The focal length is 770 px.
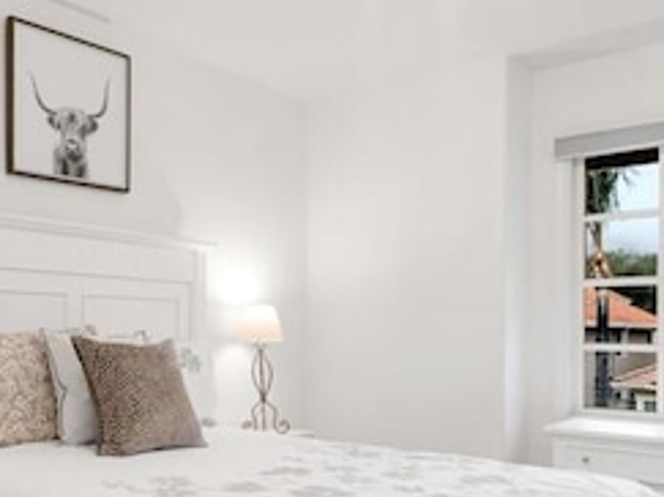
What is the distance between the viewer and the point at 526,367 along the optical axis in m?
4.01

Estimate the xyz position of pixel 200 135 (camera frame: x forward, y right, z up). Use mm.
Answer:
(3882, -681, 560)

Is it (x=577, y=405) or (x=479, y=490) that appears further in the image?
(x=577, y=405)

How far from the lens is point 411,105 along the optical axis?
4.27m

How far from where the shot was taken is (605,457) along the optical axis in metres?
3.45

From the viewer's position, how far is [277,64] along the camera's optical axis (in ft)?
13.2

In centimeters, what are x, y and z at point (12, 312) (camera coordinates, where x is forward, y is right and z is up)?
(277, -122, -24)

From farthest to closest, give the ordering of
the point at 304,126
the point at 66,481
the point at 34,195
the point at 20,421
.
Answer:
1. the point at 304,126
2. the point at 34,195
3. the point at 20,421
4. the point at 66,481

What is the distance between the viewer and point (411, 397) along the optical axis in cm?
410

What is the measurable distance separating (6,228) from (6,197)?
177 millimetres

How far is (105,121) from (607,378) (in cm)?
273

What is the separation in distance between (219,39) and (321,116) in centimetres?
108

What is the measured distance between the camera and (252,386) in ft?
13.5

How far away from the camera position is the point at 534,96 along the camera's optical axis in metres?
4.21

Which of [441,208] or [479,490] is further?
[441,208]

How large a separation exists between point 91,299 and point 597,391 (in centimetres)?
254

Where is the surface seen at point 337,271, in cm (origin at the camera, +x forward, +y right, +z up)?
(445, 0, -15)

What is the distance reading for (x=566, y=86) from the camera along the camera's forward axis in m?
4.13

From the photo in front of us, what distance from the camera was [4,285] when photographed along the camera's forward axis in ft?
9.02

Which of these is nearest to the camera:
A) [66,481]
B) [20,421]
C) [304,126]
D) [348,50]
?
[66,481]

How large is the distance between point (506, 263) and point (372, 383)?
970mm

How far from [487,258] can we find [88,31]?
215cm

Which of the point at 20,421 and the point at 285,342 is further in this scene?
the point at 285,342
